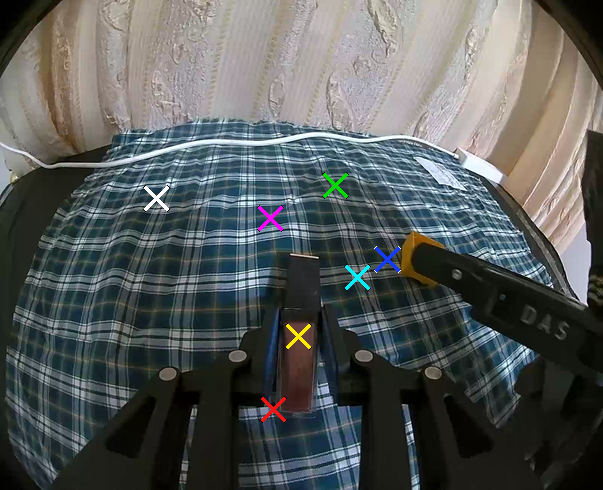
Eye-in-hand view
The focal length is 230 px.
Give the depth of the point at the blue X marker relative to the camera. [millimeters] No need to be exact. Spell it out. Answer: One hundred seventy millimetres.
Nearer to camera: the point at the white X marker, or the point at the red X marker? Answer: The point at the red X marker.
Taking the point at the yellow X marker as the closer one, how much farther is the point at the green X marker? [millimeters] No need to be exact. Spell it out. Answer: One hundred fifteen millimetres.
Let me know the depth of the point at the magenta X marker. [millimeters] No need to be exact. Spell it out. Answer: One hundred seventy-eight millimetres.
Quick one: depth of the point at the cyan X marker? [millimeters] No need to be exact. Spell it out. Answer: One hundred fifty-seven millimetres.
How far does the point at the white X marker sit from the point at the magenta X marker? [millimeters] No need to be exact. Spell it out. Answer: One hundred eleven millimetres.
